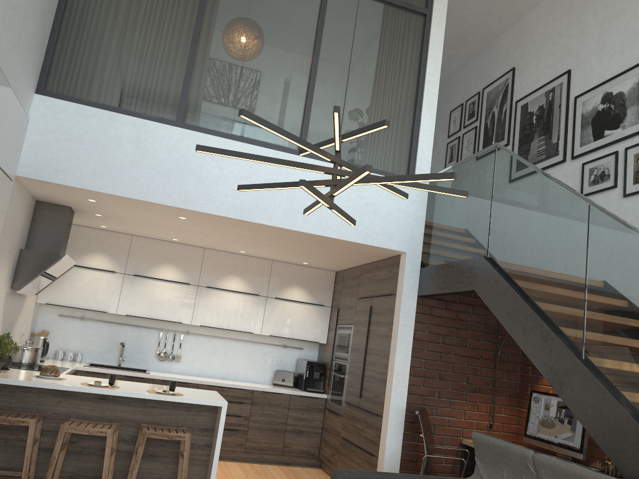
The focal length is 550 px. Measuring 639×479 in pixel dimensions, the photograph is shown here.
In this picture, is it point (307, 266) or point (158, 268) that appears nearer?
point (158, 268)

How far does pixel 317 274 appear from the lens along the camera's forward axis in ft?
23.6

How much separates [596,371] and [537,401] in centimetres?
202

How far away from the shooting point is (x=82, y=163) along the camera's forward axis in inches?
179

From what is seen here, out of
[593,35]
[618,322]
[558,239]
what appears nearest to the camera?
[618,322]

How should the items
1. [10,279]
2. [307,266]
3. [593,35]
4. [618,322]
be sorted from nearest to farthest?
[618,322] < [10,279] < [593,35] < [307,266]

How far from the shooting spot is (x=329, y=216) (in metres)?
5.13

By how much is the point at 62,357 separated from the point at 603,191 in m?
5.92

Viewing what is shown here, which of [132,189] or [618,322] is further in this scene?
[132,189]

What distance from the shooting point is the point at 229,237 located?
5.84 m

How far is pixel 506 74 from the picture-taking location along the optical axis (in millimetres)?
6724

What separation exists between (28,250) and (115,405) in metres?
1.68

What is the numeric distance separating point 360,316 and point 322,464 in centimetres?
189

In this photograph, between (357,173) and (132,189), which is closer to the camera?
(357,173)

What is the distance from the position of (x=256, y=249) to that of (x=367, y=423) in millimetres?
2287

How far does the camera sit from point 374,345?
18.5ft

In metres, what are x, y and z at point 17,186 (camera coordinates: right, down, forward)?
(-2.49, -0.43, 4.55)

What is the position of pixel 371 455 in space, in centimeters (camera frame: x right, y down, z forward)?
(49, 203, 518)

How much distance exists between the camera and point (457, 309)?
538 centimetres

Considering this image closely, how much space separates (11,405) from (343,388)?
3557mm

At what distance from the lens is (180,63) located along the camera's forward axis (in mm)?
4961

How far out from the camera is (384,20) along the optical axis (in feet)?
18.6

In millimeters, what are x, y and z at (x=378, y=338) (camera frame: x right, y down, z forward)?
(593, 1001, 5568)
